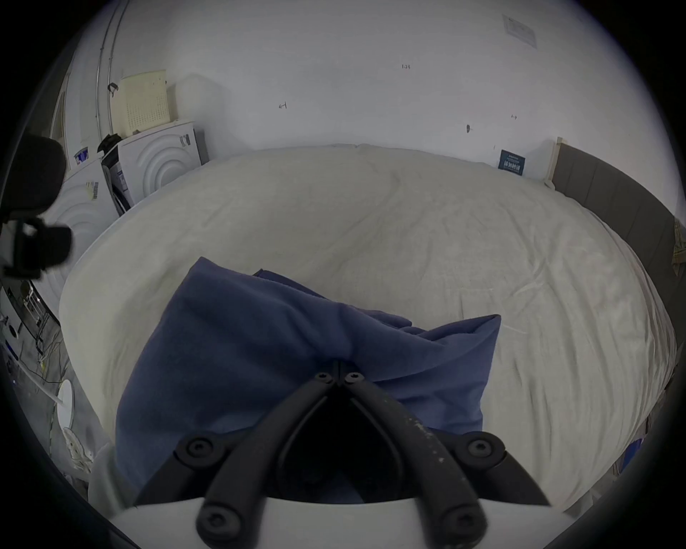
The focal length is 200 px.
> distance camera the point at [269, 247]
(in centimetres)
21.8 centimetres
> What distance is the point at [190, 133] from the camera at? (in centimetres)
79.7 centimetres
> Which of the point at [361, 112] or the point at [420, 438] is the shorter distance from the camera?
the point at [420, 438]
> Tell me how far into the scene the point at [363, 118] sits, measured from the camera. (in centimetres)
81.7 centimetres
